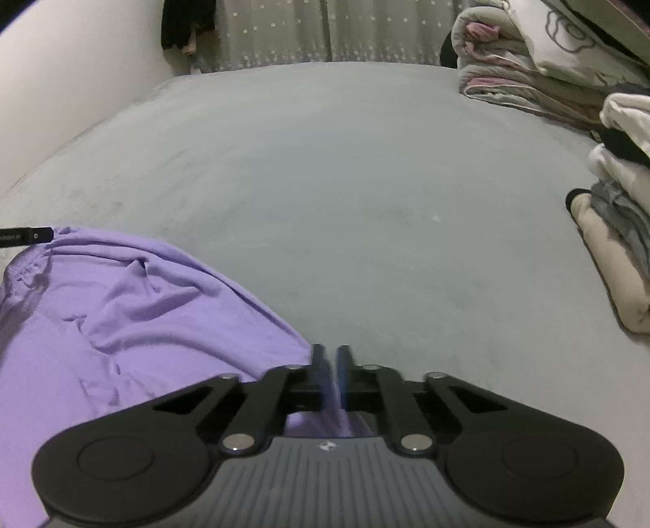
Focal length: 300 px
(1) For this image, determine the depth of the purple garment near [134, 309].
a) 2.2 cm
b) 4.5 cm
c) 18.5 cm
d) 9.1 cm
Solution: c)
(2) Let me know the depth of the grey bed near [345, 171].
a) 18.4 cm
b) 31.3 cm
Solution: b)
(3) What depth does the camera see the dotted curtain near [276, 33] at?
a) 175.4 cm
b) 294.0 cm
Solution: a)
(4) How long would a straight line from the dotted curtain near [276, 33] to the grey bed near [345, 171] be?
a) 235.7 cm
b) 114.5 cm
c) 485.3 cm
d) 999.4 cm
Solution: a)
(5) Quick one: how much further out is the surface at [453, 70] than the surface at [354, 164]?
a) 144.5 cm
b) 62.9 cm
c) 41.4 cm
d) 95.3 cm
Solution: b)
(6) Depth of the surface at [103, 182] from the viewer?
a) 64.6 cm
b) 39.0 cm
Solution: b)
